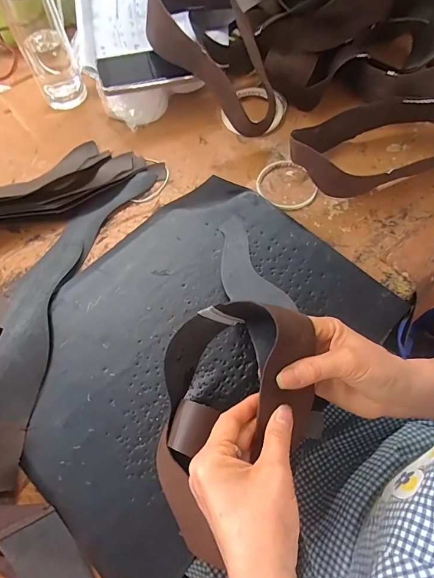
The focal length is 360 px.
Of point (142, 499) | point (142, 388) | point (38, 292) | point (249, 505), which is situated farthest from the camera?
point (38, 292)

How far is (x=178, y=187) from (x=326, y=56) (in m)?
0.295

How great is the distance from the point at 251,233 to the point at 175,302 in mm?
132

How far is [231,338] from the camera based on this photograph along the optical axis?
401 mm

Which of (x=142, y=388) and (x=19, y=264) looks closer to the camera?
(x=142, y=388)

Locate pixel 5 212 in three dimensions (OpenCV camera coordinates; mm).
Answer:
(-270, -94, 487)

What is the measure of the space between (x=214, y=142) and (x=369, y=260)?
0.292 meters

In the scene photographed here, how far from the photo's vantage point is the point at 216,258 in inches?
17.74

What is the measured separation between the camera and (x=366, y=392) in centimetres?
29.8

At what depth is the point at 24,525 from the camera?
0.989 ft

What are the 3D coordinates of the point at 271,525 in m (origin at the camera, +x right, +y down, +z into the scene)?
(0.033, 0.146, 0.210)

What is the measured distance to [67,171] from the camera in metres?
0.555

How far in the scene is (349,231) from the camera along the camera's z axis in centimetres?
48.8

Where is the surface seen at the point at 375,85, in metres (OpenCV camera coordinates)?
(0.231, -0.291, 0.555)

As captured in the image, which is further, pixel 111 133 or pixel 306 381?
pixel 111 133

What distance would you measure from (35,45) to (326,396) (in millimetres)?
639

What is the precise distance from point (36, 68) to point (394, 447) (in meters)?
0.716

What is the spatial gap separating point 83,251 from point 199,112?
29.4cm

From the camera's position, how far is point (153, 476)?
0.335m

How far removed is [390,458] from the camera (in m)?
0.380

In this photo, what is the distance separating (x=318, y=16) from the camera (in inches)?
21.92

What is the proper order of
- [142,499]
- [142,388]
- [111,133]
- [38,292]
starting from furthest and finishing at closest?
1. [111,133]
2. [38,292]
3. [142,388]
4. [142,499]

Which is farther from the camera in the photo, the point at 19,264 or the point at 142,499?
the point at 19,264
